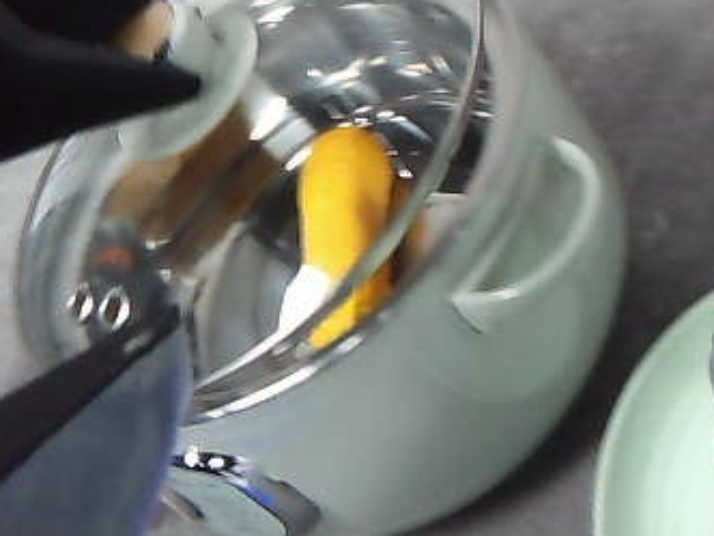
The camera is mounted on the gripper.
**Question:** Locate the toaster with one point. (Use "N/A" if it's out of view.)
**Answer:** N/A

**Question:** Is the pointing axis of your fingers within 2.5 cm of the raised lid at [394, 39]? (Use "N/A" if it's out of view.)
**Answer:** Nope.

